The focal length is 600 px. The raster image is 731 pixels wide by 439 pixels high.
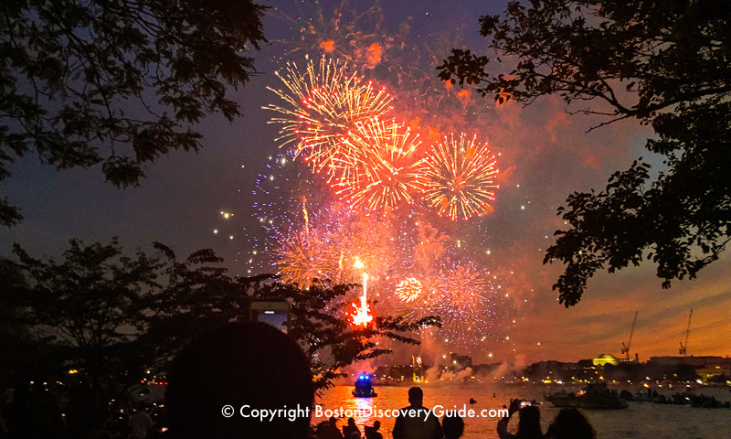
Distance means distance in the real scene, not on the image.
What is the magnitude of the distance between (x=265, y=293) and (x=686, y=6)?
15.7 metres

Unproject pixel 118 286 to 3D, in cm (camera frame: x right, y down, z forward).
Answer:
(-914, 248, 2220)

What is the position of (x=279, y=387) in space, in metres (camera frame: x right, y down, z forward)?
(-0.25, 0.48, 1.72)

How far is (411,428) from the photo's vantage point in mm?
6883

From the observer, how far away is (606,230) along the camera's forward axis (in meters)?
8.37

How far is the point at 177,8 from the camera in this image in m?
7.77

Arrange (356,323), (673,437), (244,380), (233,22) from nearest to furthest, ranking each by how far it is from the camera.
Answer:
1. (244,380)
2. (233,22)
3. (356,323)
4. (673,437)

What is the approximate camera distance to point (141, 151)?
840 centimetres

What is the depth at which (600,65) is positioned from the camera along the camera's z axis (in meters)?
8.02

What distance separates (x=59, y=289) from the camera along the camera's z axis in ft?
70.9

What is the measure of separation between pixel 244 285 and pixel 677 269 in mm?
15201

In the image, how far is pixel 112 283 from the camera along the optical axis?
22859 millimetres

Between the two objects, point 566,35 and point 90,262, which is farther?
point 90,262

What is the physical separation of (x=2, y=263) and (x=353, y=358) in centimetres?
1643

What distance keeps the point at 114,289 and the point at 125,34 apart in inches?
618

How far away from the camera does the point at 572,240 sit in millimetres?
8633

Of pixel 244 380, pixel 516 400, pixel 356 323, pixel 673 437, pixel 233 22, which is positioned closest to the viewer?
pixel 244 380

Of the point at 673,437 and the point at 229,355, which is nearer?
the point at 229,355

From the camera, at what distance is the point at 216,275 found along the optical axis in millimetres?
21234

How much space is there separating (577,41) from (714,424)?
84430 millimetres

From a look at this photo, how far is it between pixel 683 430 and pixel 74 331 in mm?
70432

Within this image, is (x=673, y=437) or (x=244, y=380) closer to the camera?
(x=244, y=380)

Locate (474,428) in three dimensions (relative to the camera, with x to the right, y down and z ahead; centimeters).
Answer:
(1220, 2333, 6706)
